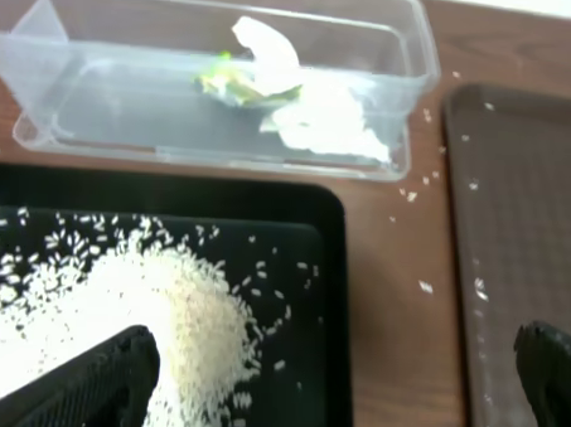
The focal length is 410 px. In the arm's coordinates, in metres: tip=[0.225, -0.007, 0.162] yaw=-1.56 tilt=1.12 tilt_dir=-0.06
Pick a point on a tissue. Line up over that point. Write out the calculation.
Tissue: at (325, 117)
Spot straight below the gripper: below the picture
Offset right in the picture: about 0.009 m
Offset up in the picture: about 0.210 m
Picture right, in the arm's axes = (cos(yaw), sin(yaw)) = (cos(-1.56), sin(-1.56)) = (0.011, -1.000)
Picture up, in the arm's axes = (-sin(yaw), cos(yaw)) = (1.000, 0.011)
Move = offset right * picture right + offset up * picture up = 0.009 * (0.011, -1.000) + 0.210 * (1.000, 0.011) = (0.210, -0.007) m
Goal = tip + move = (0.225, -0.007) + (0.210, -0.007) = (0.435, -0.014) m
Length of the move = sqrt(0.210^2 + (-0.007)^2) = 0.210 m
Lined up before the move (within 0.02 m)? 0.210 >= 0.02, so no
